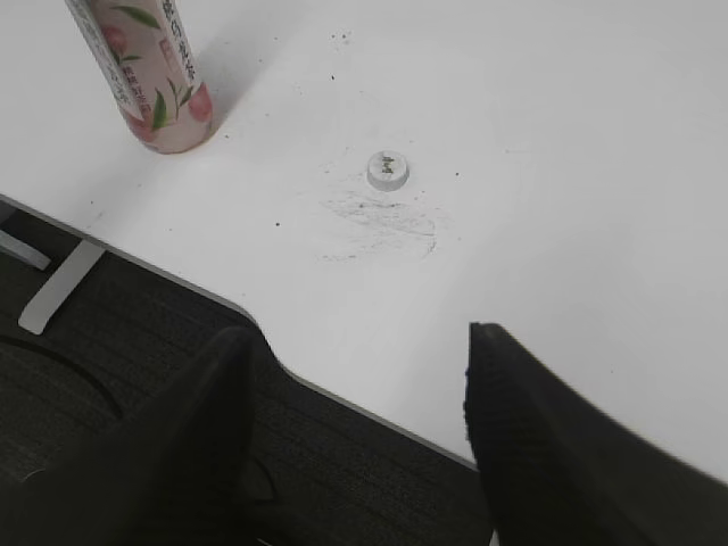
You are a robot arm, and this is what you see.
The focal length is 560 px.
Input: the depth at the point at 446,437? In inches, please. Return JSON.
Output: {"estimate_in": 12.9}
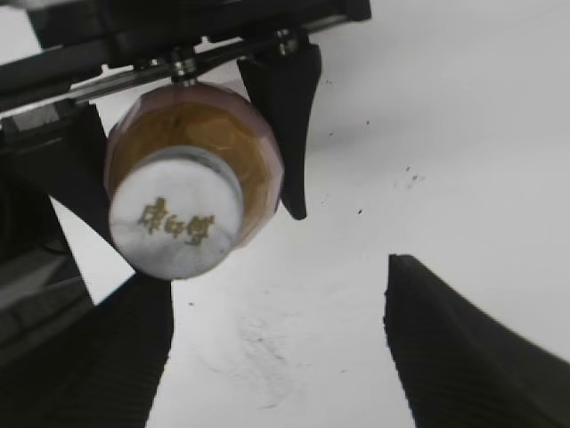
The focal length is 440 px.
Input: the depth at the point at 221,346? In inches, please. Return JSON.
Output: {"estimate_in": 13.8}
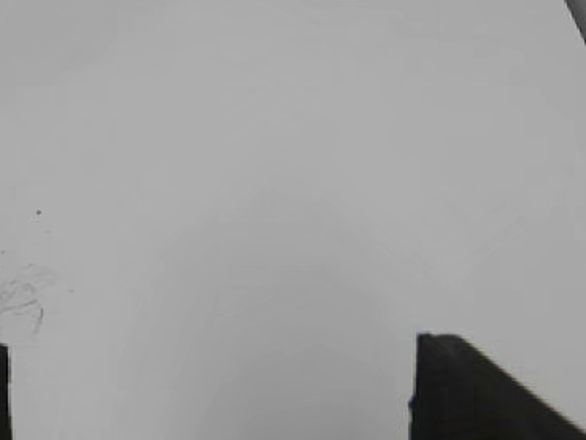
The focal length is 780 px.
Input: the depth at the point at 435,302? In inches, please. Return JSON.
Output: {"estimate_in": 16.3}
